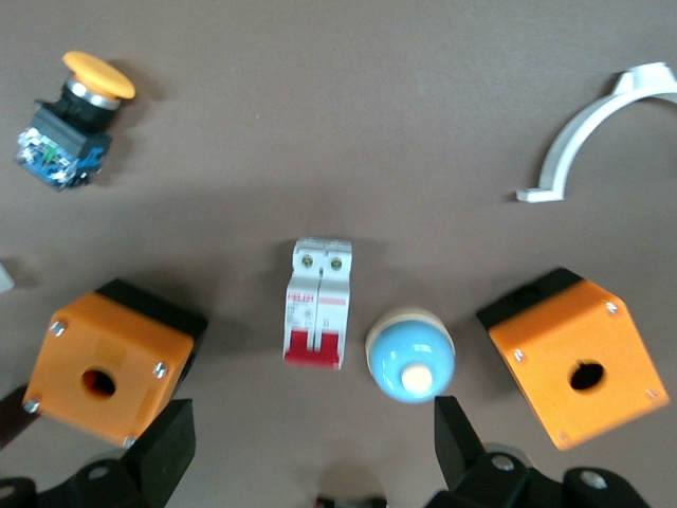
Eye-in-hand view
Q1. How far must the fingertips go to be at the blue dome button?
A1. 11.8 centimeters

Q2. how far away is the circuit breaker from the camera in this shot
A2. 23.2 centimeters

Q3. Does pointing the jaws straight at the circuit breaker require an upward or a downward shift in the gripper camera image?
A3. up

